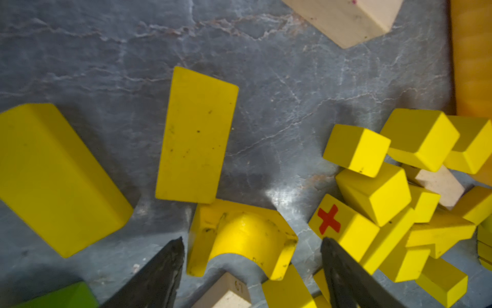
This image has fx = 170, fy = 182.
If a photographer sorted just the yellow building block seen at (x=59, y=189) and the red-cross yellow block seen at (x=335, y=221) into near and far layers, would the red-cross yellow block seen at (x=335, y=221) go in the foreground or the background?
The background
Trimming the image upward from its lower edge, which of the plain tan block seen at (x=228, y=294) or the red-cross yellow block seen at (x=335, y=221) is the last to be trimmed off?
The red-cross yellow block
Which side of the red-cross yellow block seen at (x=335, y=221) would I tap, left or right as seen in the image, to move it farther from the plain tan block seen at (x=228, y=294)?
Left
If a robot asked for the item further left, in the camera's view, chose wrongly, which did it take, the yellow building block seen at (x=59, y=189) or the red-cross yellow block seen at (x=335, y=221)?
The red-cross yellow block
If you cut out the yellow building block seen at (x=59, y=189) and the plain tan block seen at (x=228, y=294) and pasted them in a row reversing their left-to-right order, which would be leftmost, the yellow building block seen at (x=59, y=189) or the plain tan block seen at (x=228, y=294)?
The plain tan block
